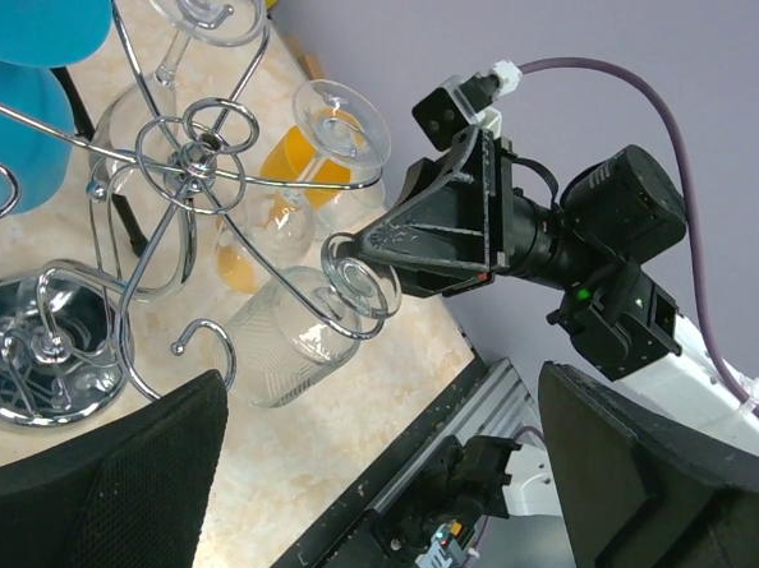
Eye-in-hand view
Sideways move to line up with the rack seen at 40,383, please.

left by 0.30 m

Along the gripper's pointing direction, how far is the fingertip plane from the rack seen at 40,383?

0.17 m

